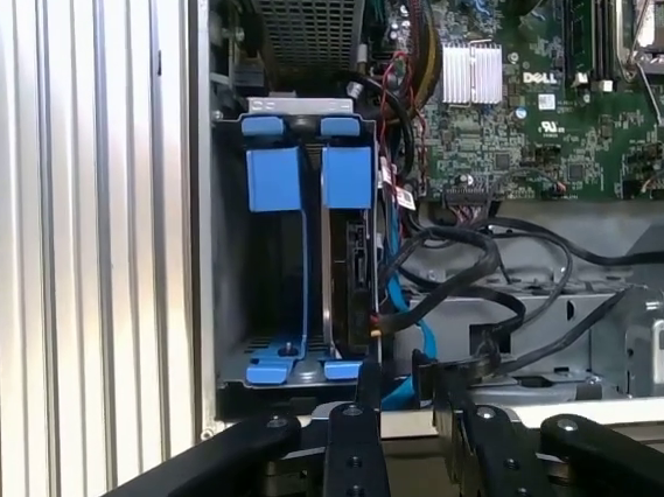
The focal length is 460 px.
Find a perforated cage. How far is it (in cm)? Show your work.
Pixel: (310, 11)
Edges: (262, 19), (360, 20)
Apparent size = sqrt((360 - 262)**2 + (20 - 19)**2) = 98 px
Actual size ~ 4.9 cm
Depth = focal length * actual size / apparent size = 460 * 4.9 / 98 = 23.0 cm
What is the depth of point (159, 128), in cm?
33.9
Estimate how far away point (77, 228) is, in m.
0.331
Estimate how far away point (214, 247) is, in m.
0.189
